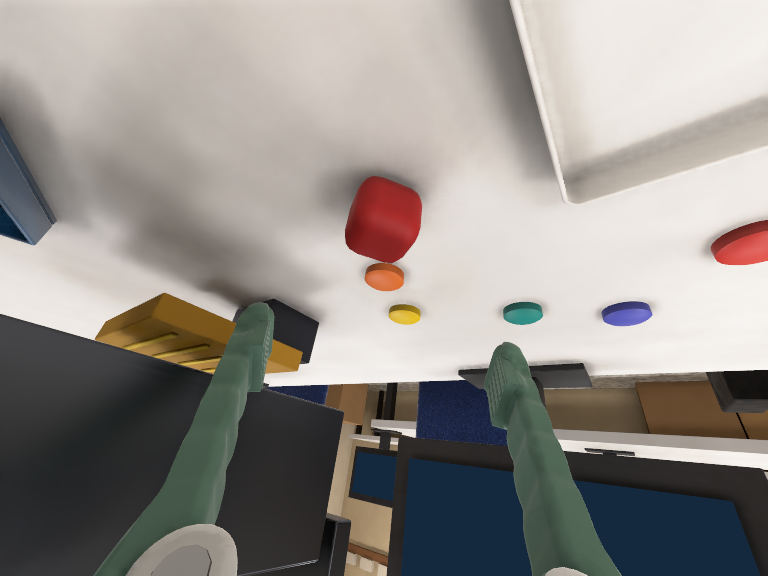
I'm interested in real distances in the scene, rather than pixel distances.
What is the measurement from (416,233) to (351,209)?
0.052 meters

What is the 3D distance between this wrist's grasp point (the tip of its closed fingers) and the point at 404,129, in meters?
0.135

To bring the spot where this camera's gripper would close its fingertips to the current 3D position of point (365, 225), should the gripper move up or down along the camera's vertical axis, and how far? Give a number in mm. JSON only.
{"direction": "up", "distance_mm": 76}

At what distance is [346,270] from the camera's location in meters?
0.338

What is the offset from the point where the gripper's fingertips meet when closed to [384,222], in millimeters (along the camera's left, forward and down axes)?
(-1, 22, -78)

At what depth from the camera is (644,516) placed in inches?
15.50

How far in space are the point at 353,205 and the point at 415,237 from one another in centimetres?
5.0

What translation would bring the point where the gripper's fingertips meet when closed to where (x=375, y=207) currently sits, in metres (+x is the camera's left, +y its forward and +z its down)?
(0.005, 0.021, -0.087)

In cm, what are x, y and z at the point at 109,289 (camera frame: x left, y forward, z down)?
(44.0, 47.5, 0.2)

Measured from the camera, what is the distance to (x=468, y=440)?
1194 millimetres

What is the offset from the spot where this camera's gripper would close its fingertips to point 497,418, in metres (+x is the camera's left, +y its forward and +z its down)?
(-0.055, -0.032, 0.028)

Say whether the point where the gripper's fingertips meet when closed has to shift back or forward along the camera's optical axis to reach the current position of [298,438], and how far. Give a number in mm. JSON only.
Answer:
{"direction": "forward", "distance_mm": 25}

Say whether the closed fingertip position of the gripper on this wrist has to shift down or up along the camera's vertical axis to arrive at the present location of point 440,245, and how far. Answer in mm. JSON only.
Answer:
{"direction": "up", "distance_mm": 74}

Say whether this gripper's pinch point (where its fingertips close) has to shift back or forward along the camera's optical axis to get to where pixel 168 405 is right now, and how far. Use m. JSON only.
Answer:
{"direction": "back", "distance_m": 0.029}

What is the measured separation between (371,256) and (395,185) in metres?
0.054

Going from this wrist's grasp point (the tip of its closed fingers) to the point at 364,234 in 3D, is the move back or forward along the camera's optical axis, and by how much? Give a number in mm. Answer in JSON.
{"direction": "forward", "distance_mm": 28}

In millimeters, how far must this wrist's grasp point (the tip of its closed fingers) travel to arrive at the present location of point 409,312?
218

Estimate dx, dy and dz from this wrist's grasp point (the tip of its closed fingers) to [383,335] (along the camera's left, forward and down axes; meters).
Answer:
(0.000, 0.328, 0.046)

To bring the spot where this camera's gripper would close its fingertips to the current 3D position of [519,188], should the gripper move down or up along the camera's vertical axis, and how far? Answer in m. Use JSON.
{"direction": "up", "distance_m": 0.106}

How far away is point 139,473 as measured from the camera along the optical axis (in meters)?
0.131
